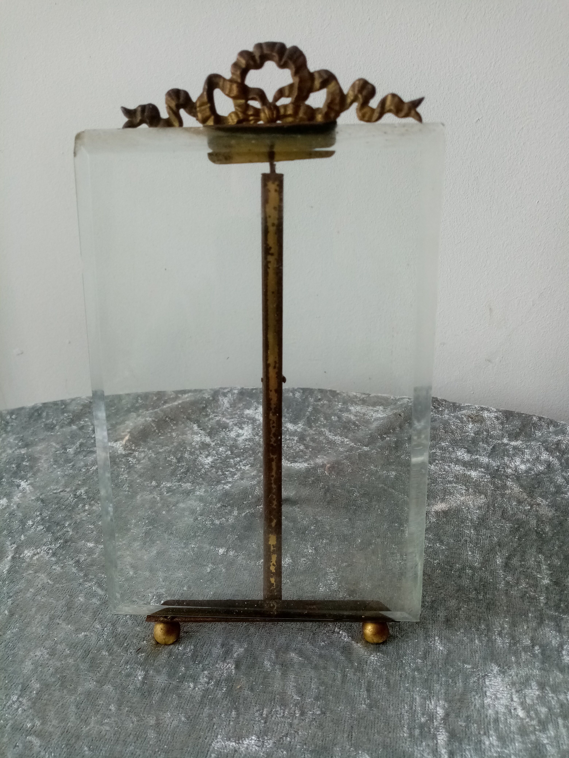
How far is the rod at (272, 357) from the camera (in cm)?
20.3
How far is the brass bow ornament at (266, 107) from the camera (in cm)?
17.5
